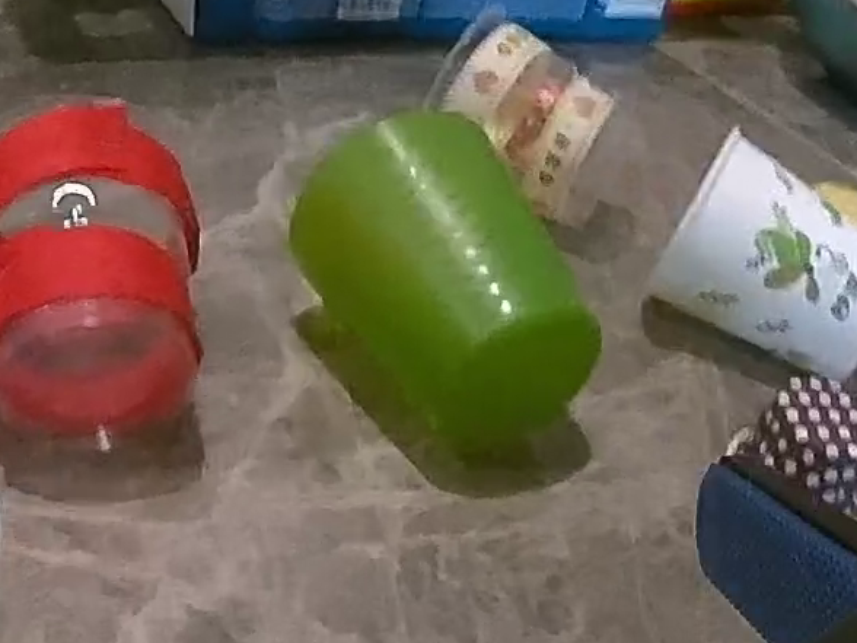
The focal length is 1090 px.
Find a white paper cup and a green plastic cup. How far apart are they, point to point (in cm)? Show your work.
White paper cup: pixel (779, 270), depth ≈ 32.7 cm
Green plastic cup: pixel (440, 295), depth ≈ 28.7 cm
Offset across the image ≈ 11.3 cm
Depth offset = 32.7 − 28.7 = 4.0 cm
Distance = √(offset across the image² + depth offset²) = √(11.3² + 4.0²) = 12.0 cm
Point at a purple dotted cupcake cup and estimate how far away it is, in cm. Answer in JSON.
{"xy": [819, 438], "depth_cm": 29.0}
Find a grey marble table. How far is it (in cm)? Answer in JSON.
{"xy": [200, 583], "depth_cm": 24.9}
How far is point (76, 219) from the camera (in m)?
0.266
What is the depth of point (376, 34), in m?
0.556
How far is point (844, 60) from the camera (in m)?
0.578
